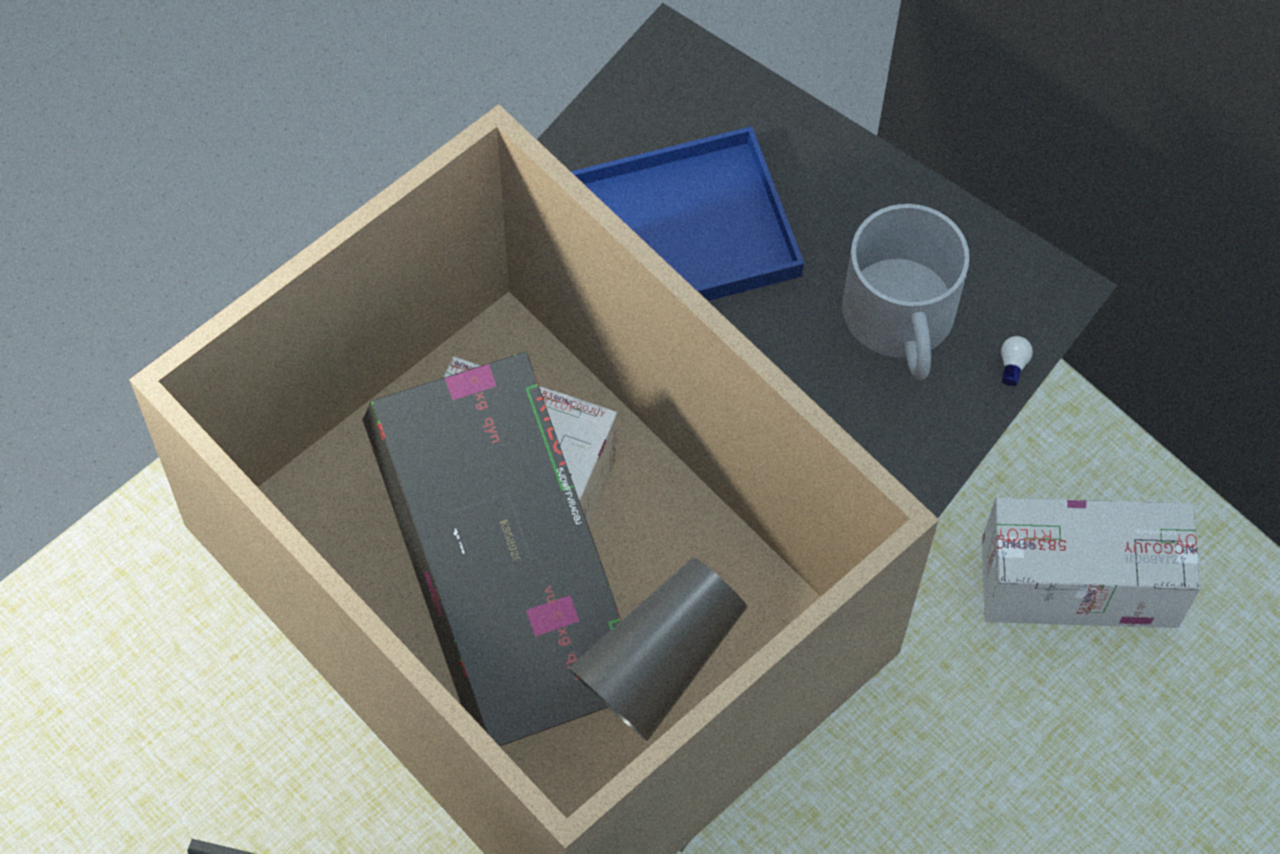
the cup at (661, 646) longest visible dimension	0.11 m
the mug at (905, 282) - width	0.08 m
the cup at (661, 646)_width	0.06 m
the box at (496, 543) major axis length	0.23 m
